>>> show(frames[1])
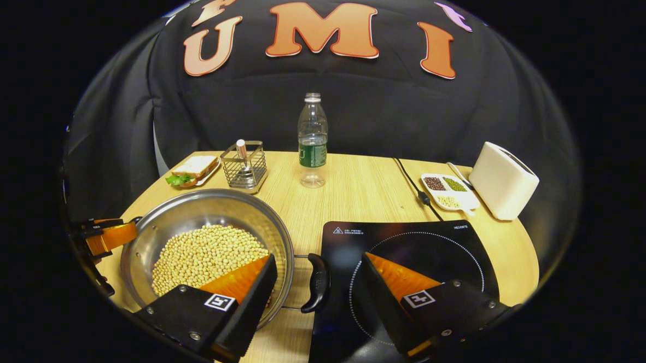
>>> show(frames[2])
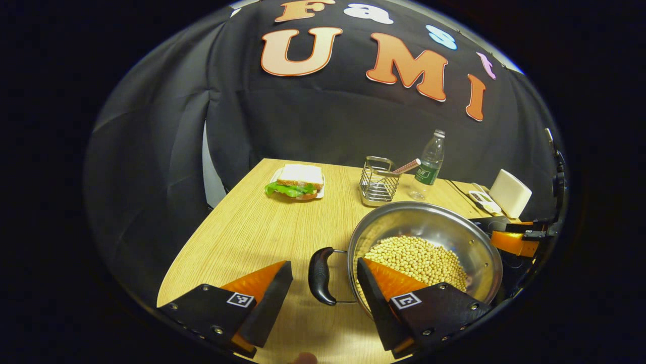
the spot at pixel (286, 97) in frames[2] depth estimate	52 centimetres.
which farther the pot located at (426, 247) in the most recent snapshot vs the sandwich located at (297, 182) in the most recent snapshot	The sandwich.
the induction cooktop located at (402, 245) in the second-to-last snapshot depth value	21 centimetres.
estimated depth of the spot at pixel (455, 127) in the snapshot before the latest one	51 centimetres.
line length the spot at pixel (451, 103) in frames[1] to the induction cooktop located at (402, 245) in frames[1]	61 centimetres.
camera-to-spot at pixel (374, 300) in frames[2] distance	8 centimetres.
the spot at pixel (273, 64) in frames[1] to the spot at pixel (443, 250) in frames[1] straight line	68 centimetres.
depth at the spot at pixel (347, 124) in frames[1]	56 centimetres.
